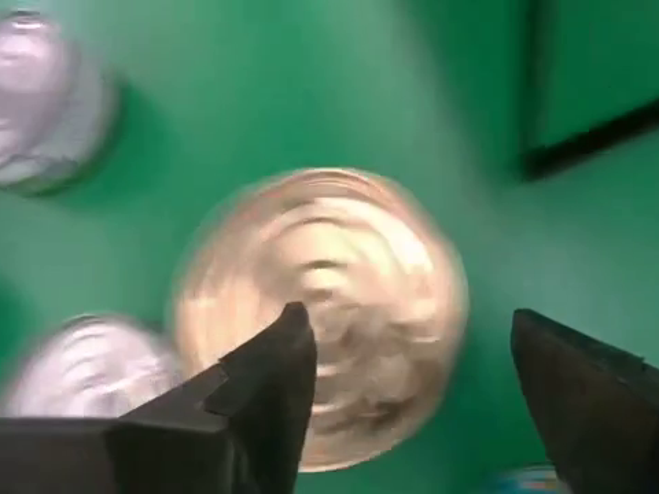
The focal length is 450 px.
[request] Which way, right or left, is the correct direction to pan the camera to centre the silver tin located at (102, 368)?
[reply] left
[request] Would the left arm have the shorter reach to the silver-lidded tin located at (22, 102), if arms stood at the photo's left and right edges?
[reply] yes
